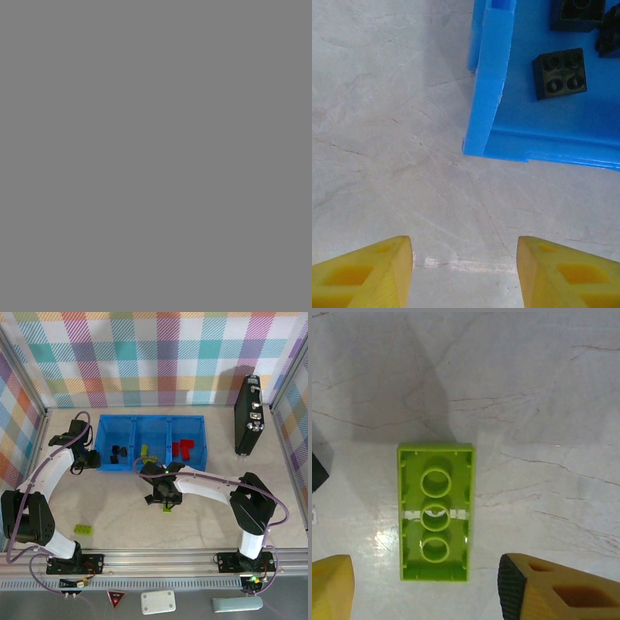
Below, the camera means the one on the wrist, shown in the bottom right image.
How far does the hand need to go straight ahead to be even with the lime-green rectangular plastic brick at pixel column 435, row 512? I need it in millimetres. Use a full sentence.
Along the gripper's pointing direction, the lime-green rectangular plastic brick at pixel column 435, row 512 lies ahead of the fingertips by 42 millimetres.
